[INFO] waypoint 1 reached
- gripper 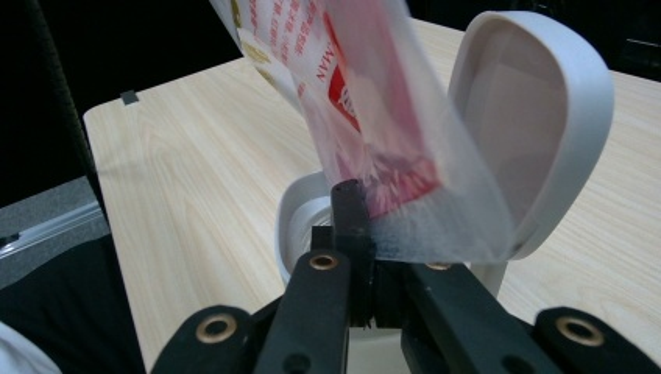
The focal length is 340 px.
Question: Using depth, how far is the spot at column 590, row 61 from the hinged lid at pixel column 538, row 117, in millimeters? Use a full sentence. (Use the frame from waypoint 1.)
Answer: As the crow flies, the spot at column 590, row 61 to the hinged lid at pixel column 538, row 117 is 23 millimeters.

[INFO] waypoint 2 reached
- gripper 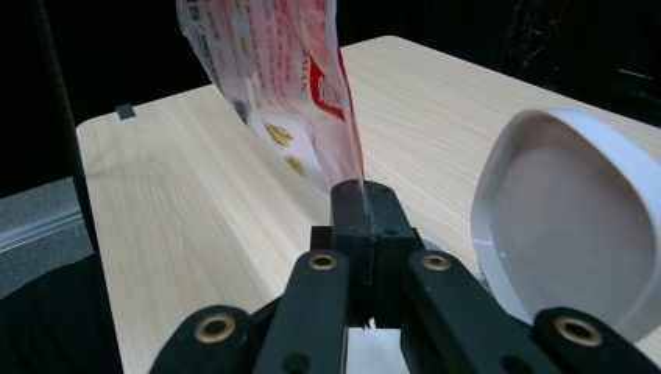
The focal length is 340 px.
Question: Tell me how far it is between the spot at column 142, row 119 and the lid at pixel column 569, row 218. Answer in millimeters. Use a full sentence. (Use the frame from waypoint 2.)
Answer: The distance from the spot at column 142, row 119 to the lid at pixel column 569, row 218 is 519 millimeters.

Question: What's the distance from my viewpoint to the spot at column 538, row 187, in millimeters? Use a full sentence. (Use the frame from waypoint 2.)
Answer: The scene depth at the spot at column 538, row 187 is 122 millimeters.

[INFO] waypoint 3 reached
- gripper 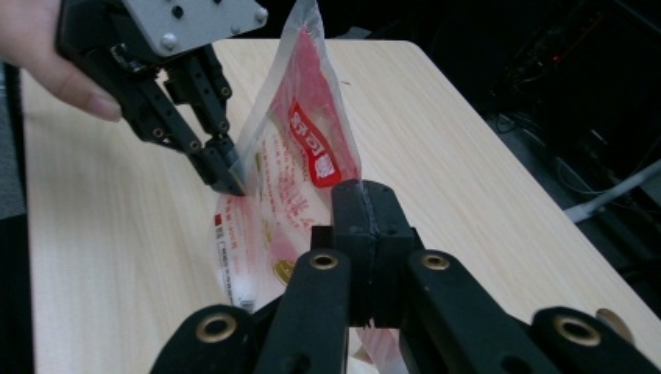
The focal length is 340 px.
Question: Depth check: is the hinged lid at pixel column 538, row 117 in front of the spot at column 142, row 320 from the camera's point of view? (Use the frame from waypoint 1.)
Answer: yes

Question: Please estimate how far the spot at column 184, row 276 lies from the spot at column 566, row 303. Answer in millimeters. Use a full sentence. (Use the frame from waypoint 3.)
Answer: distance from the spot at column 184, row 276 to the spot at column 566, row 303 is roughly 412 millimeters

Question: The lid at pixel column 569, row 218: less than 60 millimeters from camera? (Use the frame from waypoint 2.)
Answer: no

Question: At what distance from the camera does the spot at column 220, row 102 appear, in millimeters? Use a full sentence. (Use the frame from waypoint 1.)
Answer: From the lens, the spot at column 220, row 102 is about 477 millimeters away.

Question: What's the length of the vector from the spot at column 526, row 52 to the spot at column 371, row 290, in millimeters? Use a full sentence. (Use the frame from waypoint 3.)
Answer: The vector from the spot at column 526, row 52 to the spot at column 371, row 290 has a length of 1902 millimeters.

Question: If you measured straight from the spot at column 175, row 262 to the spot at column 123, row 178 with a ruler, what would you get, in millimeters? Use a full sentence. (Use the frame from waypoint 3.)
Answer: In the real scene, the spot at column 175, row 262 and the spot at column 123, row 178 are separated by 100 millimeters, point to point.

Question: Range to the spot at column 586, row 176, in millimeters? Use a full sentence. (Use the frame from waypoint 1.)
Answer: The scene depth at the spot at column 586, row 176 is 89 millimeters.

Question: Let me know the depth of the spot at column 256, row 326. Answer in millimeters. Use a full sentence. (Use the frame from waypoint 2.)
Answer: The camera's distance to the spot at column 256, row 326 comes out to 61 millimeters.

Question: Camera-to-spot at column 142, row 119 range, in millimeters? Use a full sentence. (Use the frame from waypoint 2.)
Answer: The spot at column 142, row 119 appears at a camera distance of 482 millimeters.

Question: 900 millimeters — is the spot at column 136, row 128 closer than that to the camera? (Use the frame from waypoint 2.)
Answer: yes

